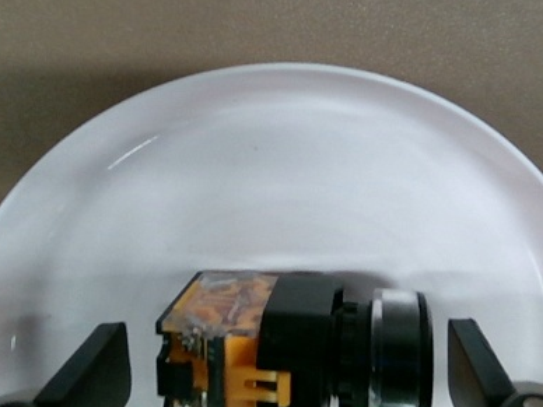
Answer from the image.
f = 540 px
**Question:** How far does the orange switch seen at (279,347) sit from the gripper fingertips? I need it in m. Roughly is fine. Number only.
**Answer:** 0.04

